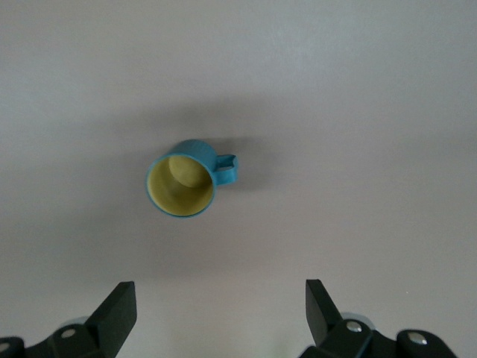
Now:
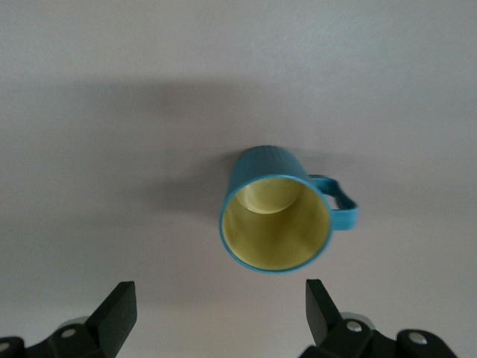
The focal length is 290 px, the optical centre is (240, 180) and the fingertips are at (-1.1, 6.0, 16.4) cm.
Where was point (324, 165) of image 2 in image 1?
[229, 147]
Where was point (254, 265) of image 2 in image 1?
[175, 213]
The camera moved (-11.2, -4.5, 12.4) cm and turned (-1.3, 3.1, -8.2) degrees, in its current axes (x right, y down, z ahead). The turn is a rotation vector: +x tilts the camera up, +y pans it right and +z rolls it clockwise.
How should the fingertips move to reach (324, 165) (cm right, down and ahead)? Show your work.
In image 1: (229, 147)
Lens distortion: small
Corrected for the turn = (229, 147) rotated by (1.3, -3.1, 8.2) degrees = (219, 138)
Shift in x = 219 - 324 = -105 px
Pixels from centre = 219 - 240 = -21 px
Depth = (focal length * move right - pixels from centre * move ahead) / shift = (290 * (-11.2) - (-21) * 12.4) / (-105) = (-3248 - (-260.4)) / (-105) = -2987.6 / (-105) = 28.5 cm
Right of the camera = (x - centre x) * depth / focal length = (324 - 240) * 28.5 / 290 = 8.3 cm
Down from the camera = (y - centre y) * depth / focal length = (165 - 180) * 28.5 / 290 = -1.5 cm
From the fingertips = (right, down, depth) - fingertips = (8.3, -1.5, 28.5) - (-1.1, 6.0, 16.4) = (9.4, -7.5, 12.1) cm
Between the fingers? no
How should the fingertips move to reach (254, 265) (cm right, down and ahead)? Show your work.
In image 1: (175, 213)
Lens distortion: small
Corrected for the turn = (175, 213) rotated by (1.3, -3.1, 8.2) degrees = (155, 196)
Shift in x = 155 - 254 = -99 px
Pixels from centre = 155 - 240 = -85 px
Depth = (focal length * move right - pixels from centre * move ahead) / shift = (290 * (-11.2) - (-85) * 12.4) / (-99) = (-3248 - (-1054)) / (-99) = -2194 / (-99) = 22.2 cm
Right of the camera = (x - centre x) * depth / focal length = (254 - 240) * 22.2 / 290 = 1.1 cm
Down from the camera = (y - centre y) * depth / focal length = (265 - 180) * 22.2 / 290 = 6.5 cm
From the fingertips = (right, down, depth) - fingertips = (1.1, 6.5, 22.2) - (-1.1, 6.0, 16.4) = (2.2, 0.5, 5.8) cm
Between the fingers? no
